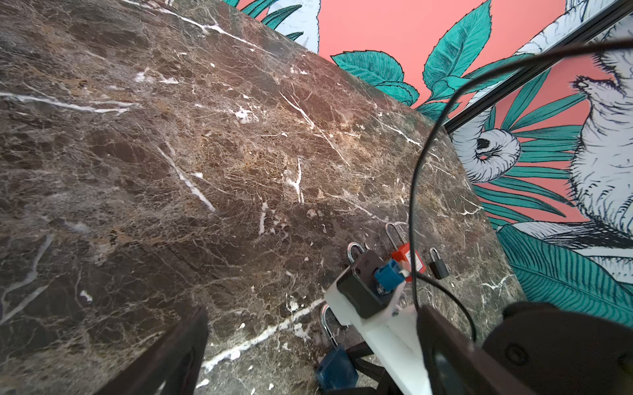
Would it be correct to say the small black padlock at (438, 268) sits farther from the lens than the blue padlock at (337, 375)? -> yes
Wedging a spacer between the blue padlock at (337, 375) and the small black padlock at (438, 268), should it be placed just left or right of the small black padlock at (438, 268) in the image? -> left
If the image were rotated 90 degrees counterclockwise, would the small black padlock at (438, 268) be above or below the blue padlock at (337, 375)? -> above
If this image loads line by line from the bottom up, which of the blue padlock at (337, 375) or the small black padlock at (438, 268) appears on screen first? -> the blue padlock
Relative to the blue padlock at (337, 375), does the small black padlock at (438, 268) belong to the foreground or the background of the shot? -> the background
From the camera's view, which side of the gripper is the red padlock at (401, 251) on, left or right? -> right
